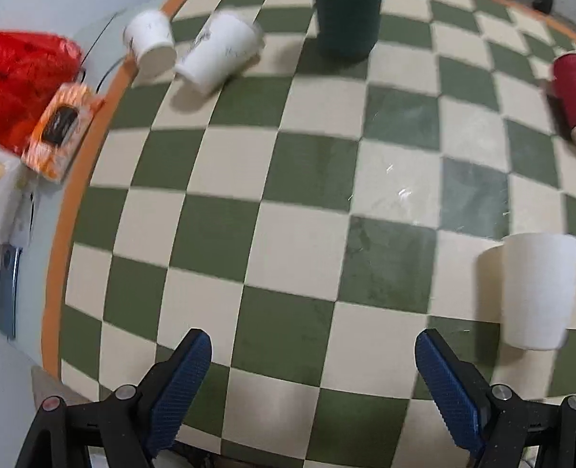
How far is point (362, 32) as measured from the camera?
0.775 feet

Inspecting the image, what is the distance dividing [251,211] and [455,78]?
270 millimetres

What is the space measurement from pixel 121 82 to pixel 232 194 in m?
0.28

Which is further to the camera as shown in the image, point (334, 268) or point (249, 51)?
point (249, 51)

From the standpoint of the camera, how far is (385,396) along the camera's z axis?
204mm

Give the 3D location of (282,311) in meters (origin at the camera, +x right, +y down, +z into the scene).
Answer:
(-0.005, 0.063, 0.234)

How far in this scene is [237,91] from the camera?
0.958ft

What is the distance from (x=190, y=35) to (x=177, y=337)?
15.56 inches

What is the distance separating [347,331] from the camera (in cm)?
22.2

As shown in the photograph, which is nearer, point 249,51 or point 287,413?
point 287,413

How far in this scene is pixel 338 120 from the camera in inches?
10.40

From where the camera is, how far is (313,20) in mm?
306

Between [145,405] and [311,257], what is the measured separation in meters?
0.19

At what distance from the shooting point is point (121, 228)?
0.28 meters

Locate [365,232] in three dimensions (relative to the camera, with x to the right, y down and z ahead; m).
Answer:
(0.064, -0.001, 0.237)

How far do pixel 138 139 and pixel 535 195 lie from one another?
0.44 m

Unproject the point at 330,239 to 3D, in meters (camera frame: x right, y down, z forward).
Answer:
(0.035, 0.005, 0.241)

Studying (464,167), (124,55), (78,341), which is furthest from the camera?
(124,55)

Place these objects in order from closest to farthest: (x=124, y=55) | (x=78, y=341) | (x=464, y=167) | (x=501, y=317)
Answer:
(x=501, y=317), (x=464, y=167), (x=78, y=341), (x=124, y=55)

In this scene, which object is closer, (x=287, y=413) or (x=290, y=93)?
(x=287, y=413)

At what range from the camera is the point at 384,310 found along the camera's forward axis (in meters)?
0.22

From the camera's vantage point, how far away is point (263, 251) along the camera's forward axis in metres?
0.25

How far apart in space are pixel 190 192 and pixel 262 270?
4.14 inches
